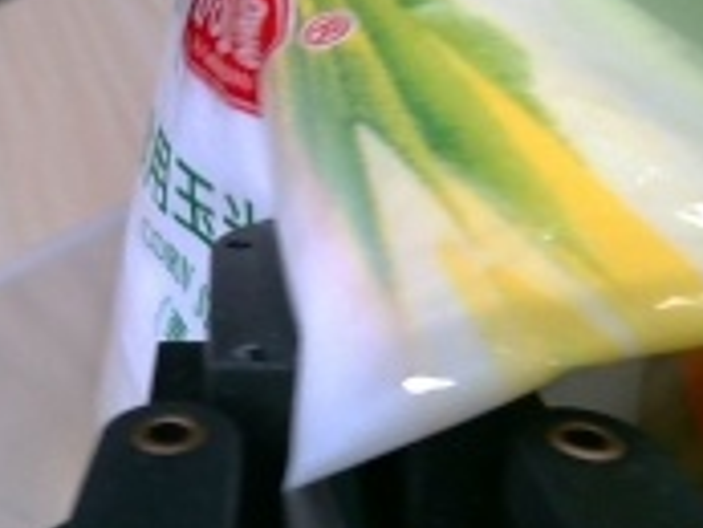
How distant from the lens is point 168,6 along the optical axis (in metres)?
0.332

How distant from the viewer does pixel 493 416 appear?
0.248 ft

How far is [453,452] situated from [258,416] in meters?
0.016

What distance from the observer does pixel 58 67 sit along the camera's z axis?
324 mm

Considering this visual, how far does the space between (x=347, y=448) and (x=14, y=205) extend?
0.831 ft

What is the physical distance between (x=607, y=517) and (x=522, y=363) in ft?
0.050

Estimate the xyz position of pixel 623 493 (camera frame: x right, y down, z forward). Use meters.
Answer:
(0.019, 0.016, 0.065)

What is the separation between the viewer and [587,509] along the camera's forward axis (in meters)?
0.064

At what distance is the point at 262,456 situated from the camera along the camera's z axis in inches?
3.05

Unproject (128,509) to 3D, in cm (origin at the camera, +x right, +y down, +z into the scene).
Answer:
(-1.5, 1.7, 5.9)

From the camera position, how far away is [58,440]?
8.55 inches

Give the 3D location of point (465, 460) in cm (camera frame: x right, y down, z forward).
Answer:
(0.9, 1.6, 7.5)

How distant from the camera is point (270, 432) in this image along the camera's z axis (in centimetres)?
7.7

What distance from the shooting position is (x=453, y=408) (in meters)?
0.074

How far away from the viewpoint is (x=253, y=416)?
76 mm
